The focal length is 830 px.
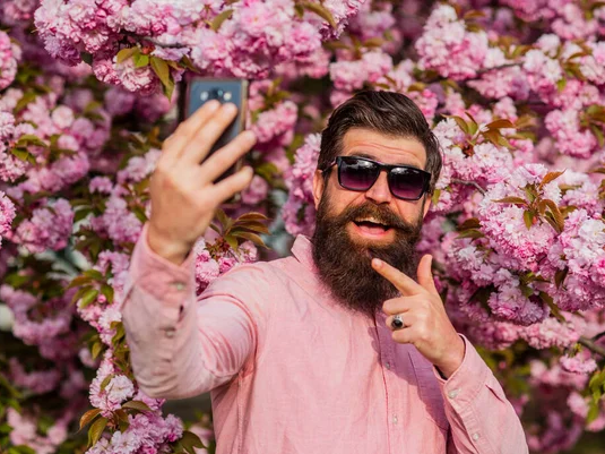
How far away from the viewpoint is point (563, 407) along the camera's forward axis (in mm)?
6275

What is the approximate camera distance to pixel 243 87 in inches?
120

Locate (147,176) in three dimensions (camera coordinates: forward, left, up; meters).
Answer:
(4.17, 0.78, 0.26)

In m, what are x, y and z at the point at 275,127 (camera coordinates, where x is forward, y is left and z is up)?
(4.66, 0.15, 0.56)

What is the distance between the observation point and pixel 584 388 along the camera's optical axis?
15.5 ft

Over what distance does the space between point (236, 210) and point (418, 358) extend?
2.66 metres

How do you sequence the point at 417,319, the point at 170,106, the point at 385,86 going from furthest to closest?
the point at 170,106 → the point at 385,86 → the point at 417,319

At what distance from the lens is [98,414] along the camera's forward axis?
2961mm

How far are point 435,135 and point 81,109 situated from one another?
91.3 inches

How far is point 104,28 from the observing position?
2945 millimetres

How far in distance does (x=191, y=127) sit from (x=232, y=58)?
48.7 inches

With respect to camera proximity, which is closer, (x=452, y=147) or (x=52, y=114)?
(x=452, y=147)

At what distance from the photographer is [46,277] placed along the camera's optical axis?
4.59m

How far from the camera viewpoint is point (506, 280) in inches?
121

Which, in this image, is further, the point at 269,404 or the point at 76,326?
the point at 76,326

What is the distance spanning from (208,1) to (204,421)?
277 centimetres

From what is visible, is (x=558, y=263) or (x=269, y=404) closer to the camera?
(x=269, y=404)

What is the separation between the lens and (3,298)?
473 cm

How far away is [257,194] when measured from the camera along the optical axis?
483cm

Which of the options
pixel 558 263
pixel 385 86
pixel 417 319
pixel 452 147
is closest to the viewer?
pixel 417 319

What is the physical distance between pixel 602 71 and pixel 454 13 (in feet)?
2.67

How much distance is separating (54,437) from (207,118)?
12.0ft

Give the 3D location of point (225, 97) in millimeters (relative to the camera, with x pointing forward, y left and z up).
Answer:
(3063, 284, 476)
